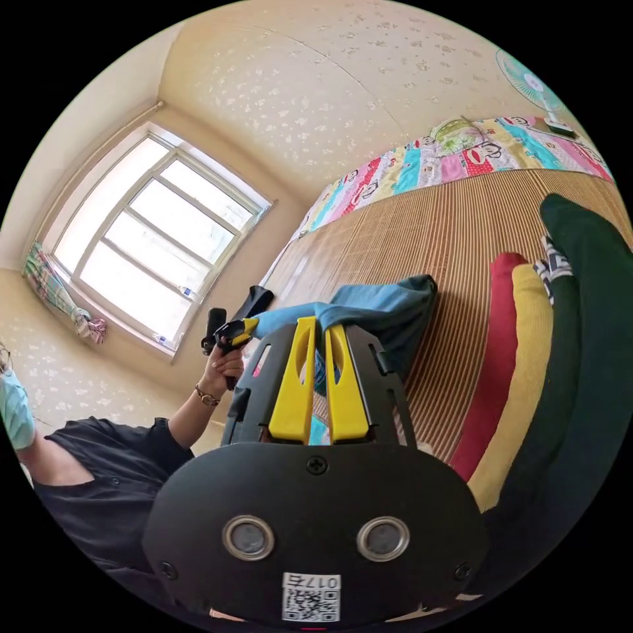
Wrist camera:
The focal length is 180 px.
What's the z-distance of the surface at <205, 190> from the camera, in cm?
The depth is 147 centimeters.
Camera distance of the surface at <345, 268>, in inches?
Approximately 23 inches.
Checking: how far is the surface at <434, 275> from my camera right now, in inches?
Its depth is about 13 inches.
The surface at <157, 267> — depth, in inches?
It's roughly 52 inches from the lens.
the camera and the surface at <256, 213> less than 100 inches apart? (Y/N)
Y
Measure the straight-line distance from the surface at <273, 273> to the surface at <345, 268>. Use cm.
I'd say 73 centimeters.
